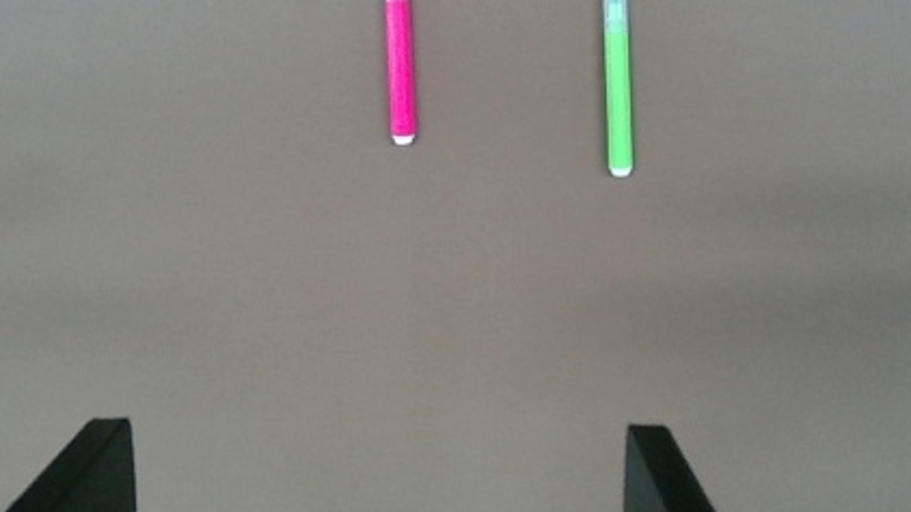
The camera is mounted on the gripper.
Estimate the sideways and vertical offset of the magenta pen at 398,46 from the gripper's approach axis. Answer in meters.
It's 0.016 m to the left and 0.077 m up in the gripper's frame.
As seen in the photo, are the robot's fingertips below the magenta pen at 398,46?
Yes.
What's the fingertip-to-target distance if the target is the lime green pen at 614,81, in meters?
My estimate: 0.435 m.
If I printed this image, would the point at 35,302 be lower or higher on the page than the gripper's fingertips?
The point at 35,302 is higher in the image.
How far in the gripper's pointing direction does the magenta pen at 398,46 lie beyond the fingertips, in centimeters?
The magenta pen at 398,46 is 42.1 cm ahead.
